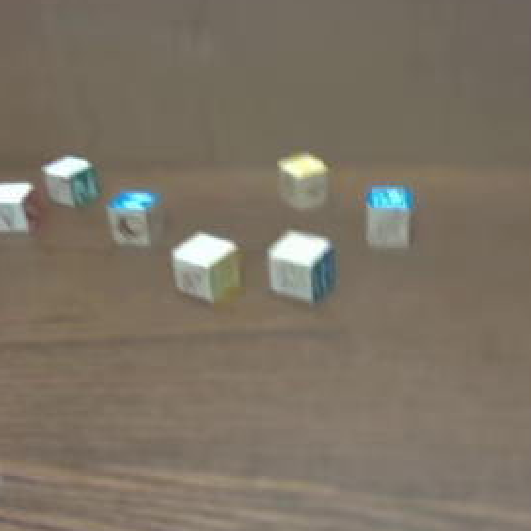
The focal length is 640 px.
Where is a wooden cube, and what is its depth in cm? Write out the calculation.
Position in the image: (205, 256)
Edge pixels: (174, 267), (238, 267)
Apparent span = 238 - 174 = 64 px
Actual span ≈ 4.2 cm
Distance = focal length × actual span / apparent span = 640 × 4.2 / 64 = 42.0 cm
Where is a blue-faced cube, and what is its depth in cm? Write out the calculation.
Position in the image: (301, 270)
Edge pixels: (302, 233), (302, 299)
Apparent span = 299 - 233 = 66 px
Actual span ≈ 4.5 cm
Distance = focal length × actual span / apparent span = 640 × 4.5 / 66 = 43.6 cm
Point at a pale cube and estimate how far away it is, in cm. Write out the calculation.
Position in the image: (301, 170)
Edge pixels: (303, 154), (303, 209)
Apparent span = 209 - 154 = 55 px
Actual span ≈ 4.3 cm
Distance = focal length × actual span / apparent span = 640 × 4.3 / 55 = 50.0 cm
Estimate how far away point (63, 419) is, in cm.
33.3
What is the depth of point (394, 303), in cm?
40.2
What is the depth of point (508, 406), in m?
0.321
